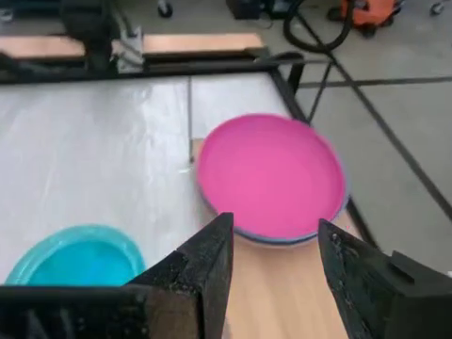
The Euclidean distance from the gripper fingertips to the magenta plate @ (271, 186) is 29.5 cm.
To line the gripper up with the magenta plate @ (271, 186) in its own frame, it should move 2.7 cm to the right and 10.5 cm down.
